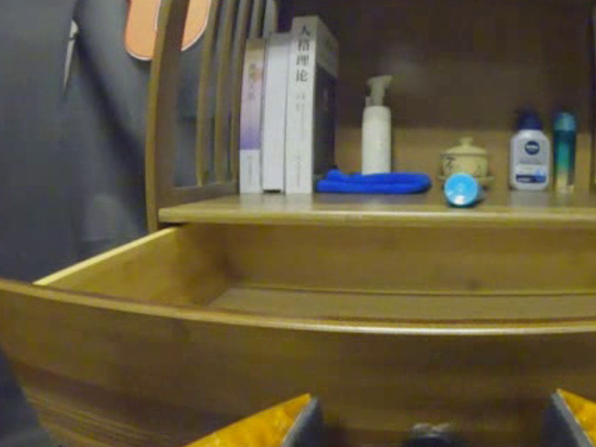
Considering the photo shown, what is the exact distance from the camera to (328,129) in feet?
2.177

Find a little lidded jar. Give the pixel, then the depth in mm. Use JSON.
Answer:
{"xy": [465, 161], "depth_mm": 595}

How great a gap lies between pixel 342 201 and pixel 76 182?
3.286 feet

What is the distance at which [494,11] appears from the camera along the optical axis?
0.615 metres

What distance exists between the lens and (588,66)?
1.883 feet

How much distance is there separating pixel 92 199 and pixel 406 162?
911 millimetres

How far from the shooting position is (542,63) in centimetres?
60.5

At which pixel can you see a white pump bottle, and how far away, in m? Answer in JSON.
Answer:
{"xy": [376, 129], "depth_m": 0.657}

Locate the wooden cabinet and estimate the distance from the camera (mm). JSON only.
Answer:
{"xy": [436, 80], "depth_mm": 662}

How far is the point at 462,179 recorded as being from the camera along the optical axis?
1.260 feet

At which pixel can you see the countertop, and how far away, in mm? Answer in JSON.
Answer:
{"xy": [233, 211], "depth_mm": 419}

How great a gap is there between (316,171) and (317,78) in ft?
0.468

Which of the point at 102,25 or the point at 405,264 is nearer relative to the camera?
the point at 405,264

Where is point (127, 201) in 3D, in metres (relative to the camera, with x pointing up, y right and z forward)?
(0.066, -0.481, 1.181)

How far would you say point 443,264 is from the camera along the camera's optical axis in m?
0.452

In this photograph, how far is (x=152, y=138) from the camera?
41.6 cm

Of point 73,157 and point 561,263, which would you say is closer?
point 561,263

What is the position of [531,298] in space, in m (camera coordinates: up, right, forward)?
(-0.093, 0.243, 0.424)

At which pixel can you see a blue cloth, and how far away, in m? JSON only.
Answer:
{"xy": [373, 183], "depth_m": 0.569}

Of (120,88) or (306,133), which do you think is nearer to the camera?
(306,133)

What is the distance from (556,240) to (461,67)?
0.393m

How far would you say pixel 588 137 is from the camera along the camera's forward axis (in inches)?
23.43

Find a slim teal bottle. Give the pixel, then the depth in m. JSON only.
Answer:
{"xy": [564, 150], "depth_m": 0.597}
